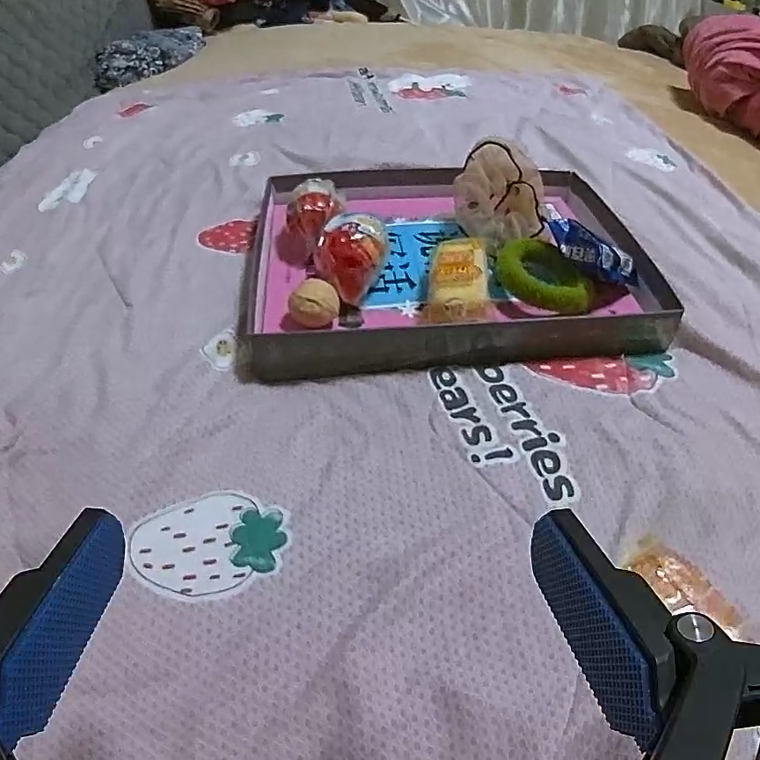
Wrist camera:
**depth from camera for the walnut
Answer in mm. No need to be exact.**
I'd say 358 millimetres.

**Determine whether the yellow snack pack is narrower than 20 millimetres. (yes/no)**
no

**How far is the blue wrapper at pixel column 590, row 255 from the shallow dark tray at pixel column 464, row 348? Answer in mm. No need to be exact.**
My estimate is 130 millimetres.

**How far from the orange wrapped snack at pixel column 683, row 585 is the beige scrunchie at pixel column 497, row 190? Answer in mm. No need to be exact.**
Around 343 millimetres.

